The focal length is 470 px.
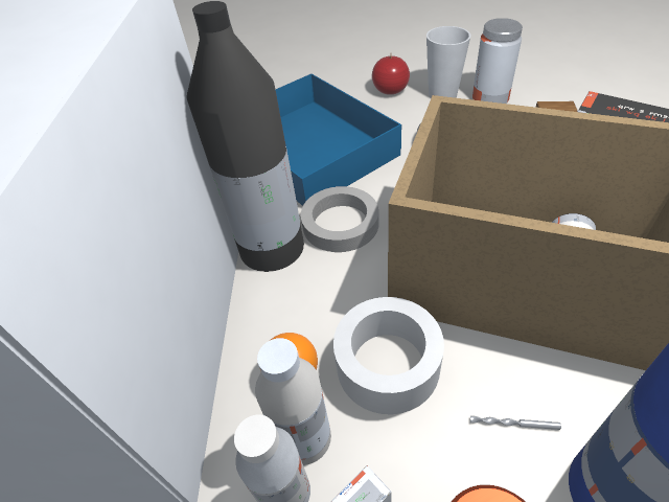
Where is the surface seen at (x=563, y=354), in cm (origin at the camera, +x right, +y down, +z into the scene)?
(24.9, 11.2, 50.8)

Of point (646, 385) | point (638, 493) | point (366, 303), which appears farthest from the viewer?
point (366, 303)

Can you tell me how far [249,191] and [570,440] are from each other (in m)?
0.41

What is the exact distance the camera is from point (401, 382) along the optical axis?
1.479ft

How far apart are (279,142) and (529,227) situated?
10.55 inches

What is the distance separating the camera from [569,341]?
0.49m

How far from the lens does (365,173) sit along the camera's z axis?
0.74 metres

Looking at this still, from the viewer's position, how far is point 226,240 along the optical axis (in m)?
0.59

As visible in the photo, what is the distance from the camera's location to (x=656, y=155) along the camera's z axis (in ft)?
1.67

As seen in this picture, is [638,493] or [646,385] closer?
[646,385]

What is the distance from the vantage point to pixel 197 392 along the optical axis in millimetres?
459

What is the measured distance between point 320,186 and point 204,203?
212 mm

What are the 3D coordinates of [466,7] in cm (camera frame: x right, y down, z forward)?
(32.2, -59.3, 114.8)

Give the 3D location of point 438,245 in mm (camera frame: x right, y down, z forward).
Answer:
(101, -6, 458)

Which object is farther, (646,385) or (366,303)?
(366,303)

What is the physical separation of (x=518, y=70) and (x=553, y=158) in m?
0.46

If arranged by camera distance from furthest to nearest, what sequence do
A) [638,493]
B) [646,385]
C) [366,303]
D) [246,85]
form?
[366,303]
[246,85]
[638,493]
[646,385]

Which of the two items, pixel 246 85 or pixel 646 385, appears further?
pixel 246 85

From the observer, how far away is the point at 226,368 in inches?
20.93

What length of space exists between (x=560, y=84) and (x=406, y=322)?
2.102ft

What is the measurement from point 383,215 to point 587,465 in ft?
1.30

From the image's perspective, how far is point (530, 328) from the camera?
50.2cm

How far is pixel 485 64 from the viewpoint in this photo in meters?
0.79
